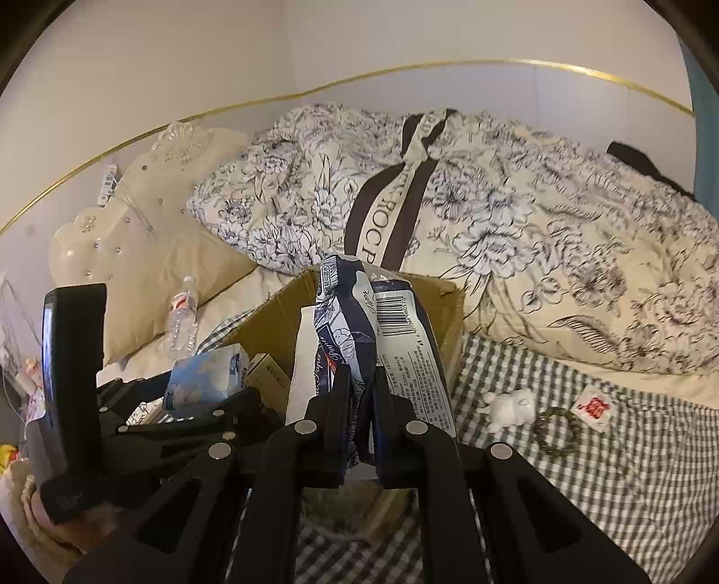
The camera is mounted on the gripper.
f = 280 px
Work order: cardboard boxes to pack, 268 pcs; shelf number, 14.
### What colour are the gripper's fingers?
The gripper's fingers are black.

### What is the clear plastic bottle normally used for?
It is used for holding something to drink, such as water.

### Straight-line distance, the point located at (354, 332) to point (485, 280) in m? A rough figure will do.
approx 0.32 metres

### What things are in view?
Gripper, cardboard box, packets, bottle, pillow, bedding, white figurine, bracelet

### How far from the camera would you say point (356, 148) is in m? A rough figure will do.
Roughly 0.63 metres from the viewpoint.

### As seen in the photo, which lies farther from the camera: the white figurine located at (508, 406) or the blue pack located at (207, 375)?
That's the white figurine.

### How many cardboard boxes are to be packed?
268 pcs

